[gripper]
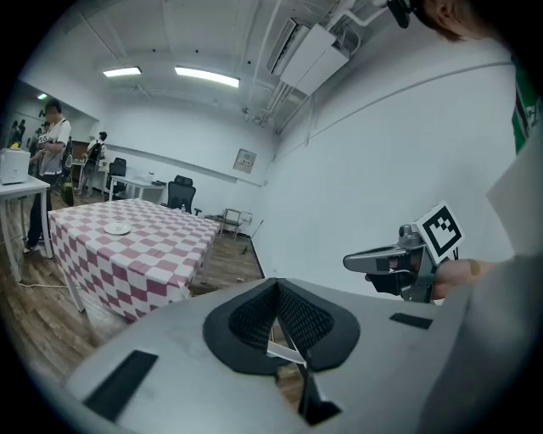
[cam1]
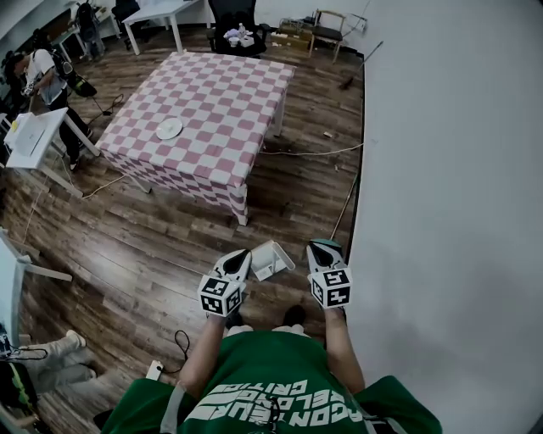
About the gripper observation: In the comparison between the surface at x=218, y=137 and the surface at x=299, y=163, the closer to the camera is the surface at x=299, y=163.
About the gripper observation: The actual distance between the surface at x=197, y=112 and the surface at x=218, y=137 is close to 0.9 meters.
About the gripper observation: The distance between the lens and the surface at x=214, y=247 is 2.2 meters.
